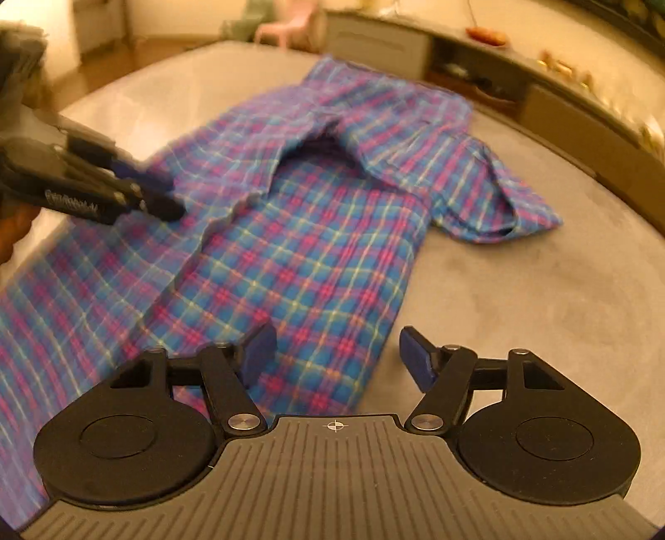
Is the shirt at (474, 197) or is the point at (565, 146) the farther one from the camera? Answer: the point at (565, 146)
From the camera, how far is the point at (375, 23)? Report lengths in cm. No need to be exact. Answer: 116 cm
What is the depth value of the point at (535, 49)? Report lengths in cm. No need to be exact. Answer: 99 cm
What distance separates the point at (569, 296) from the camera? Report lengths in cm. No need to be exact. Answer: 20 cm
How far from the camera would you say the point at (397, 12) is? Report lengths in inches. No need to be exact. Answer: 49 in
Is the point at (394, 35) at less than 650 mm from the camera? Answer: no
